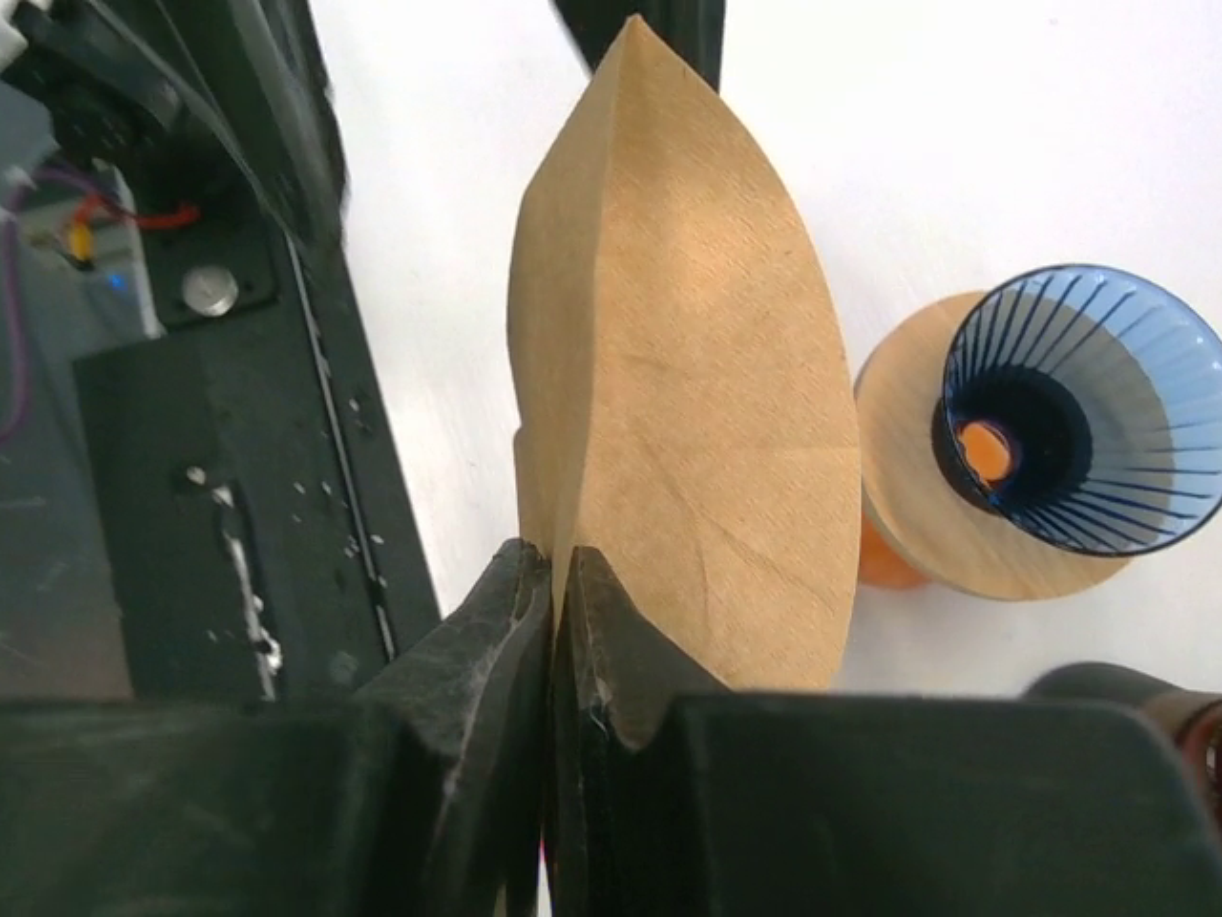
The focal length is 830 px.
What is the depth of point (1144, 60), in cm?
49.8
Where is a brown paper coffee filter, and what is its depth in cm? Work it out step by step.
Location: (686, 444)
Endpoints: (514, 366), (840, 346)
Size in pixels = sqrt((840 - 514)^2 + (366 - 346)^2) = 327 px
Physical size ≈ 5.4 cm
Depth = focal length * physical size / size in pixels = 830 * 5.4 / 327 = 13.7 cm
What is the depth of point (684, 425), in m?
0.134
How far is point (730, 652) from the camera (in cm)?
13.6
